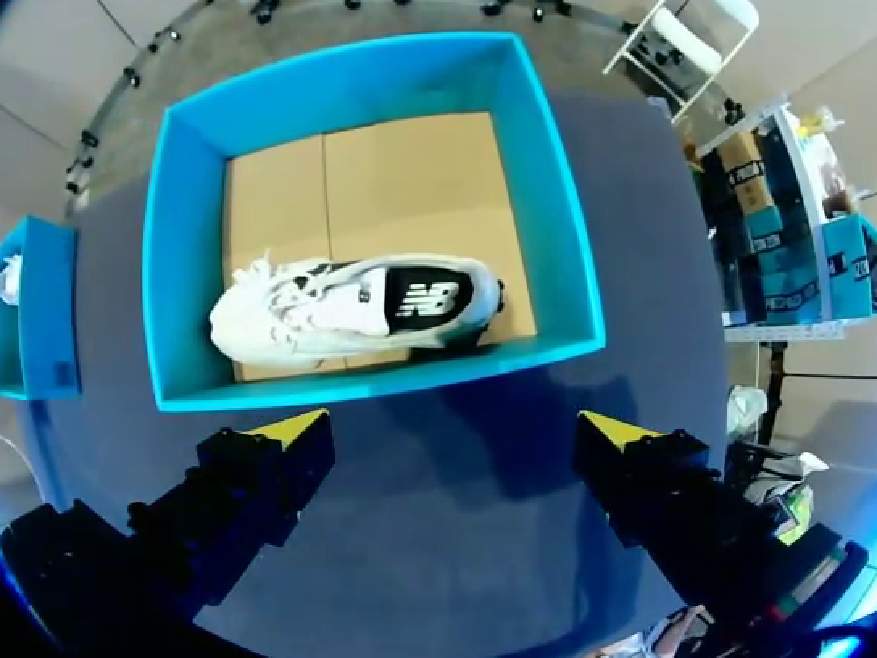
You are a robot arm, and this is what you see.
> Width of the shoe near <300, 315> please. Measure in centimetres. Digits only.
7.4
> Along the viewing direction, how far away is the tongue in centimetres? Digits only.
25.1
> Which object has the greater depth, the black insole or the shoe near <300, 315>?
black insole
> Using depth, how far is the tongue near <352, 307> from the black insole near <426, 295> in centimetres? Digits only.
8.3
> Taking depth into account, what's the distance between the blue shoebox near <365, 83> and the shoe near <300, 315> in centimetres? Digits only.
24.1
